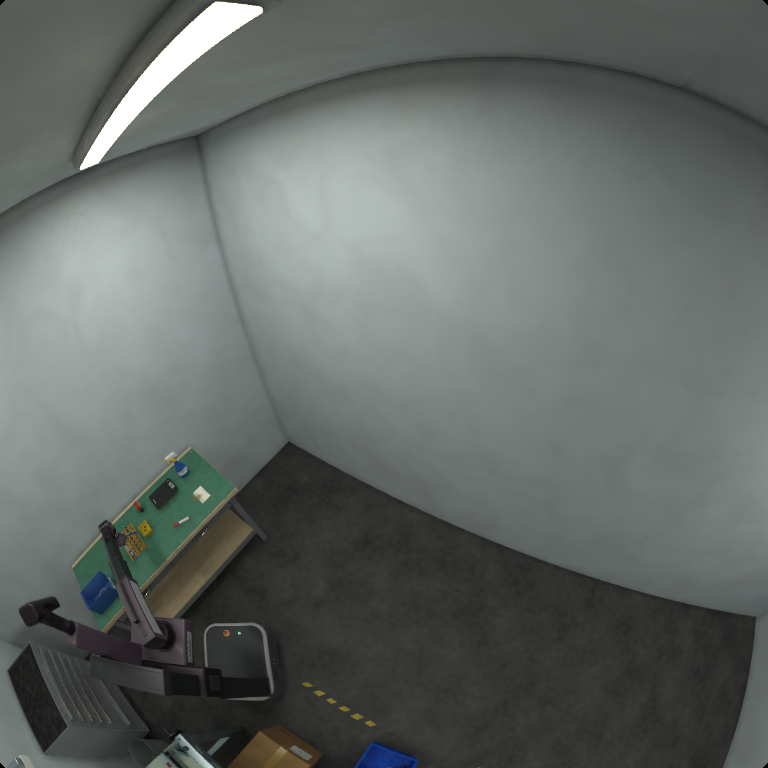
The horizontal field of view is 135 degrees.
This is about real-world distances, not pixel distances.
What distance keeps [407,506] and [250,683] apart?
1.812 metres

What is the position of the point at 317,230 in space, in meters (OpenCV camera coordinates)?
(-0.316, -0.730, 1.407)

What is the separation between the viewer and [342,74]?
819 millimetres

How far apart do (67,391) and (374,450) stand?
2.091 meters

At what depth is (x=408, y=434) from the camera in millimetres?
1981

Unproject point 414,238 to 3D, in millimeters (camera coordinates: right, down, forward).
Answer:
(120, -571, 1186)

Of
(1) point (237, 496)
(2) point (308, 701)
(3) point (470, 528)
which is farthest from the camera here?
(1) point (237, 496)

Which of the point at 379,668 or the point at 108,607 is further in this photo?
the point at 379,668

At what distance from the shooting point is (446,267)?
46.96 inches

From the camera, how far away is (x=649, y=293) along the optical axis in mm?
796

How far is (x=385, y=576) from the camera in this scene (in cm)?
210.9

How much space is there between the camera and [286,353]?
7.206 ft

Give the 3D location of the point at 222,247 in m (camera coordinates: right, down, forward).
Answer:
(-1.093, -0.924, 1.883)

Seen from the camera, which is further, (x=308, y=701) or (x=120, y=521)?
(x=120, y=521)

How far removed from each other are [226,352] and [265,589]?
6.008ft

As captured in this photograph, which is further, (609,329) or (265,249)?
(265,249)

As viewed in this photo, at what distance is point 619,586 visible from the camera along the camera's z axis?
1726 mm

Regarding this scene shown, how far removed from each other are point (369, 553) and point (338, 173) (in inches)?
96.23

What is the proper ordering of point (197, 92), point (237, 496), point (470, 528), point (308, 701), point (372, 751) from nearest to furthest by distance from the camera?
point (197, 92), point (372, 751), point (308, 701), point (470, 528), point (237, 496)

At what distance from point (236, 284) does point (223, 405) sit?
0.938 meters

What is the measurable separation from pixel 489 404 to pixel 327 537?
1.724 meters

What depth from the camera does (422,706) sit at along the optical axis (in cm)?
133.7

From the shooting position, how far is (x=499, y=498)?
187.6 cm
